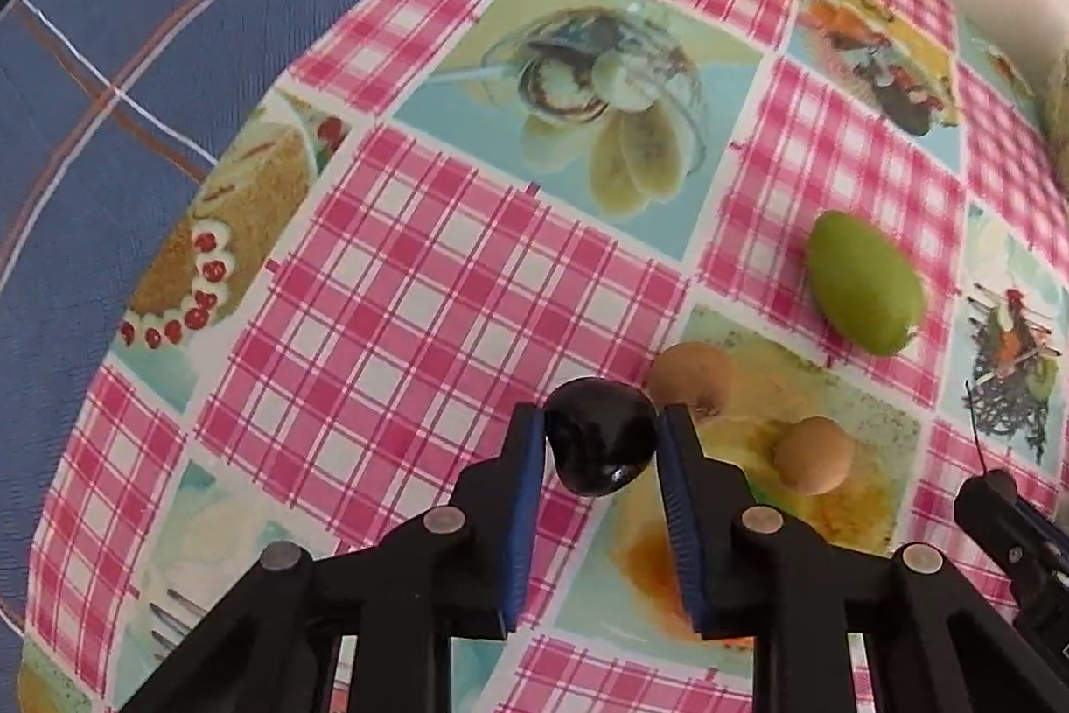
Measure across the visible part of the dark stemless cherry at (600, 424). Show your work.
Physical span ≈ 2.9 cm
Opposite edges: (600, 377), (600, 497)
Apparent span = 497 - 377 = 120 px
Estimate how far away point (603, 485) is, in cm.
11.9
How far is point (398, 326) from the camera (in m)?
0.157
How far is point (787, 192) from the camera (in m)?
0.205
